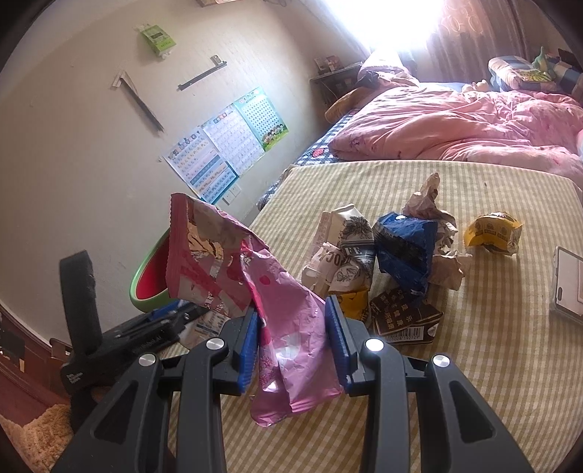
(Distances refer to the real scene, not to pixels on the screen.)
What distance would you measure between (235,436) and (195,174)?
66.95 inches

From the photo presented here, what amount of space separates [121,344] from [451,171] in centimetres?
41.1

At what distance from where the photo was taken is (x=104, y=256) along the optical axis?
1159 millimetres

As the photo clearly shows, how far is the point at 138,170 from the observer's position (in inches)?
49.43

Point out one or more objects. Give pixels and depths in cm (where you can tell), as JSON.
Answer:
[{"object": "crumpled pink wrapper", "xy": [278, 311], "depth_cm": 10.8}, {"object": "blue wrapper", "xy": [404, 245], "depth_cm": 14.5}, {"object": "bin", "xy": [152, 285], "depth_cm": 43.1}, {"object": "phone", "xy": [571, 285]}, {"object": "yellow wrapper", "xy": [493, 233]}]

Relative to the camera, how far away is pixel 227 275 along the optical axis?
0.127 meters

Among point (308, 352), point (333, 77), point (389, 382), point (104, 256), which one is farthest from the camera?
point (333, 77)

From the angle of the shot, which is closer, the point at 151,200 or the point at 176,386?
the point at 176,386

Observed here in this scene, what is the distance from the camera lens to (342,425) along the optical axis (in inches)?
5.31

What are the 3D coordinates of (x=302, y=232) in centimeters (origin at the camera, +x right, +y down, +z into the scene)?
(1.5, -0.5, 31.8)

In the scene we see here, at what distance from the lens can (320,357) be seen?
94mm

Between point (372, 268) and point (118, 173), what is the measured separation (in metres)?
1.619

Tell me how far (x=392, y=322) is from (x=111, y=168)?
5.463ft

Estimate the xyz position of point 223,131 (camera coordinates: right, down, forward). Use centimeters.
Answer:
(-54.7, -85.9, 166.6)

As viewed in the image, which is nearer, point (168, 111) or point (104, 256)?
point (104, 256)

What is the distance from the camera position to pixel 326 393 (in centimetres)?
8.6

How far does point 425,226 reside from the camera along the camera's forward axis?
4.78 inches

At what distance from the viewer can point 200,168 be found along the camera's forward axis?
1590mm
